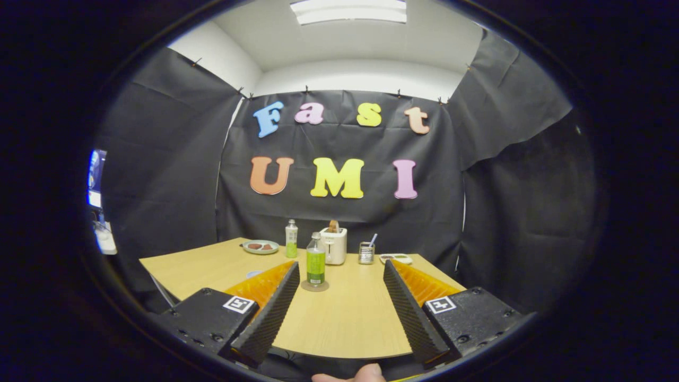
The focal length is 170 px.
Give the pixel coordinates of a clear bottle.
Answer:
[315,260]

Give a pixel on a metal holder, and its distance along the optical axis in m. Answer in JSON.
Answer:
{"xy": [366, 253], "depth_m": 0.779}

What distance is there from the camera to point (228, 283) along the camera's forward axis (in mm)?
377

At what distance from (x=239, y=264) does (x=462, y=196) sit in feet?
4.342

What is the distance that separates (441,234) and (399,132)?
843 mm

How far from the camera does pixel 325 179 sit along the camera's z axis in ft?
3.576

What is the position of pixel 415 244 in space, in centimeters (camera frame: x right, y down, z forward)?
(45.3, 37.1, 98.6)

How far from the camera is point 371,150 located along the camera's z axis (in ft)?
3.622

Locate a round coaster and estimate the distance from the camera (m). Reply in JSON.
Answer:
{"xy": [315, 287], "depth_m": 0.470}

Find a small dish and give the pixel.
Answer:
(395,257)

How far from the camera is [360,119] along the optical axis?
3.723ft

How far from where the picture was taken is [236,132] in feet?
3.684

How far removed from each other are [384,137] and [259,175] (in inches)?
36.53

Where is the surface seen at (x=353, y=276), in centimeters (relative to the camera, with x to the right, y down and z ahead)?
(3.4, 36.2, 59.1)

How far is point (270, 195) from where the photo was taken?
3.512 ft

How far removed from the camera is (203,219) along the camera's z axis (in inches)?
35.43

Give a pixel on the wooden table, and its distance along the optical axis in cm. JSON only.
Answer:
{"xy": [345, 313], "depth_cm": 32.8}

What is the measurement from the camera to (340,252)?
0.737 meters

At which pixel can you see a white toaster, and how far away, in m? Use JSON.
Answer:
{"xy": [334, 245], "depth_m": 0.737}

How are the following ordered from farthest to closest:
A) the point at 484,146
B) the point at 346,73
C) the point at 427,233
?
the point at 346,73 > the point at 427,233 > the point at 484,146

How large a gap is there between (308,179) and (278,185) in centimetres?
21.8

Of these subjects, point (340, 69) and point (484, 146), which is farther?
point (340, 69)

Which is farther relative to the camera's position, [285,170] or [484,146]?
[285,170]
